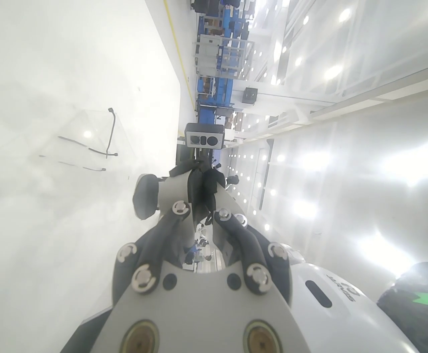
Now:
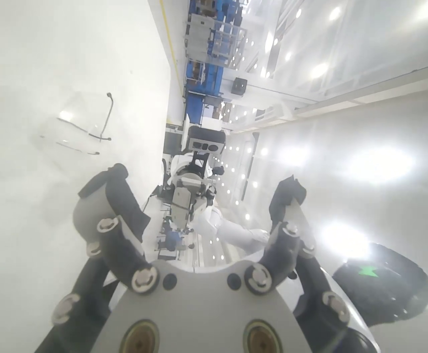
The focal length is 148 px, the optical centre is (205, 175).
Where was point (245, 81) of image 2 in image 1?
[255, 89]
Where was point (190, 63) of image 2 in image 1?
[200, 79]
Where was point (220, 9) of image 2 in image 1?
[227, 27]
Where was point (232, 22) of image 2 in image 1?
[239, 37]
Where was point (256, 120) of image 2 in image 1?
[270, 127]
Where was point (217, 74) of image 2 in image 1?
[227, 86]
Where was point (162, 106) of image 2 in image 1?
[172, 119]
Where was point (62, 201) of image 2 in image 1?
[64, 219]
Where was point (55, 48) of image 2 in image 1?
[57, 69]
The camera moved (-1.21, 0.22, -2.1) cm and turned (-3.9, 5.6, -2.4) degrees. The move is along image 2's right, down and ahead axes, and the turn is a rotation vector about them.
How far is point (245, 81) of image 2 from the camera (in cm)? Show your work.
In image 1: (255, 89)
Lens distortion: small
Without the rotation = (255, 89) rotated by (3.9, -5.6, 2.4) degrees = (245, 80)
Parallax in y = 80 − 81 = -1 px, too small to triangulate
Depth ≈ 445.4 cm
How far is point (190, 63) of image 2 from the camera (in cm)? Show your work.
In image 1: (200, 79)
Lens distortion: small
Without the rotation = (200, 79) rotated by (3.9, -5.6, 2.4) degrees = (189, 63)
Parallax in x = 189 − 190 = -1 px, too small to triangulate
Depth ≈ 477.8 cm
